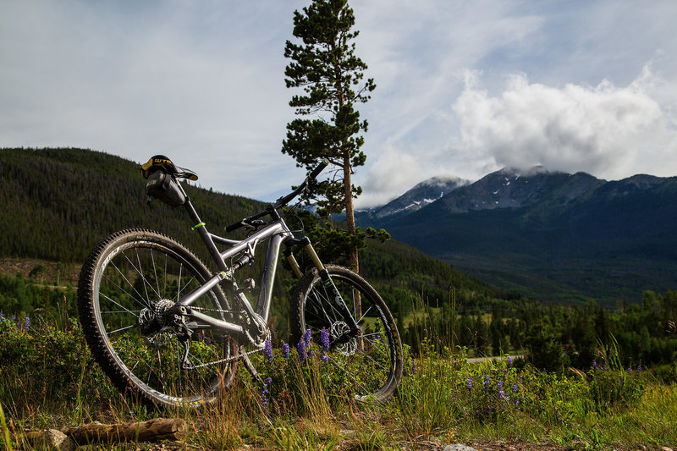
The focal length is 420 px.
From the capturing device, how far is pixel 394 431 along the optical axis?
302 centimetres

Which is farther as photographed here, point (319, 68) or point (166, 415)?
point (319, 68)

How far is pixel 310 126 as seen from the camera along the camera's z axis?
76.0 ft

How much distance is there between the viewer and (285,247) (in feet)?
14.0

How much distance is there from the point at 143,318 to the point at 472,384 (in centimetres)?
322

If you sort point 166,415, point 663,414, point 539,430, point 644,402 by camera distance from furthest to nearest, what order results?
point 644,402
point 663,414
point 539,430
point 166,415

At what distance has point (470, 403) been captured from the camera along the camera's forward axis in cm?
396

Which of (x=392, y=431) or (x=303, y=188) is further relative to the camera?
(x=303, y=188)

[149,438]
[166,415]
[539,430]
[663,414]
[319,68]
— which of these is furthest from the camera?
[319,68]

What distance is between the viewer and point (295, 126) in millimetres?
23594

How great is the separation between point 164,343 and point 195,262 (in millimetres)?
779

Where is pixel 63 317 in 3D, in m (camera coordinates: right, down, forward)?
(-3.30, 1.10, 5.07)

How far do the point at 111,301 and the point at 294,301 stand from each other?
4.77ft

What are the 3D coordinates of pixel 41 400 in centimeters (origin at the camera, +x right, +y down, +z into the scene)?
(-251, 148, 359)

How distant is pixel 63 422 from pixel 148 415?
23.6 inches

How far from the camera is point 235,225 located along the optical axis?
388cm

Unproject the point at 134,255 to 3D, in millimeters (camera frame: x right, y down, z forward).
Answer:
(-1520, 220, 3152)

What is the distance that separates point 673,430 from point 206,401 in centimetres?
375

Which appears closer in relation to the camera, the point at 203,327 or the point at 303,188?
the point at 203,327

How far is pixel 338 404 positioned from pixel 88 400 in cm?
212

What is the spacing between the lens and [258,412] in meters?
3.24

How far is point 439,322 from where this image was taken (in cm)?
493

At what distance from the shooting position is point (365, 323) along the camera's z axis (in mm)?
4926
